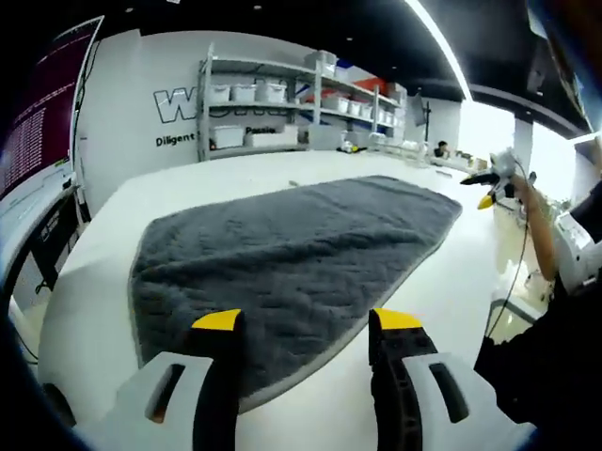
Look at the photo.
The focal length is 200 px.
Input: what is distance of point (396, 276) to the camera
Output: about 19.7 cm
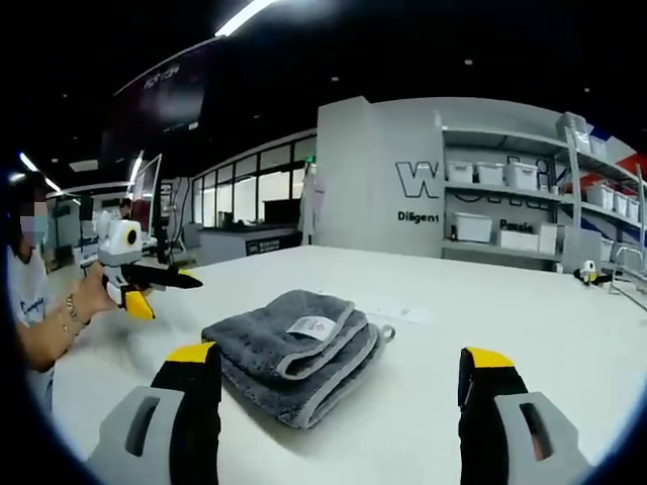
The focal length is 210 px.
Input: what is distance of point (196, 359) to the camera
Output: about 8.0 cm
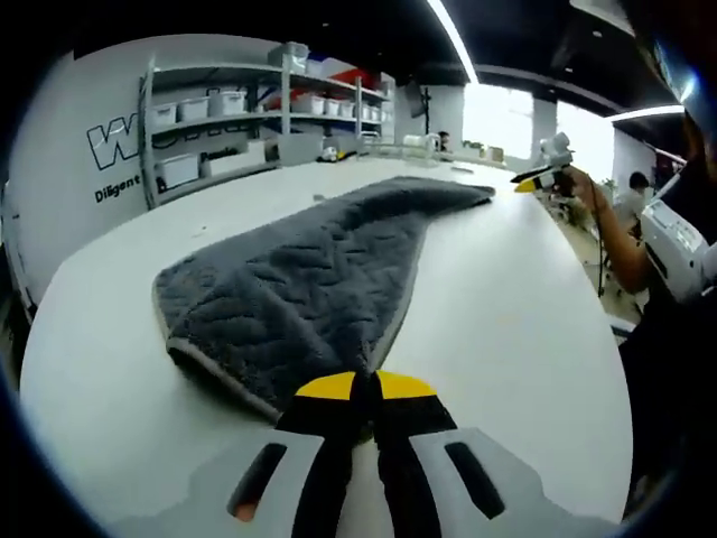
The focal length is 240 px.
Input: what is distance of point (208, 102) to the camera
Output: about 146.9 cm
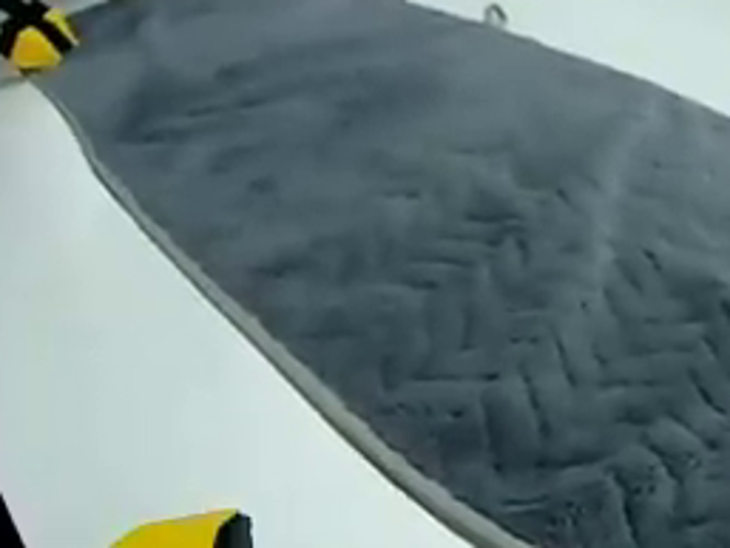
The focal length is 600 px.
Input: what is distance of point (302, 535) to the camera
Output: about 15.8 cm
